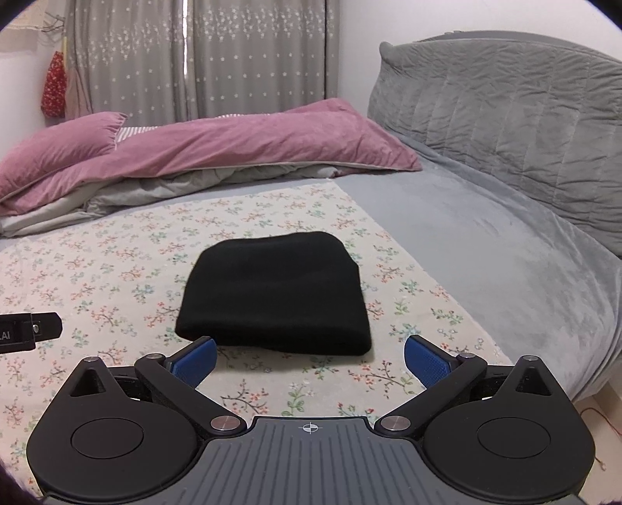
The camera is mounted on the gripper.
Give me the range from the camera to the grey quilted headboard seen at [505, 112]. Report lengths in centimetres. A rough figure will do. 71 centimetres
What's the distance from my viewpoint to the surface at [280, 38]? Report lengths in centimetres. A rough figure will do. 176 centimetres
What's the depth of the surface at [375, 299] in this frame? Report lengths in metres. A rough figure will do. 0.42 metres
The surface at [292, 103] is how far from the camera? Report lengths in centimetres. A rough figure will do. 211 centimetres
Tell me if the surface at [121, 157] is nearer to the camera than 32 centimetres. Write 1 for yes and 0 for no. 0
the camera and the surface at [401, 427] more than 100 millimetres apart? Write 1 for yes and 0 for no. 0
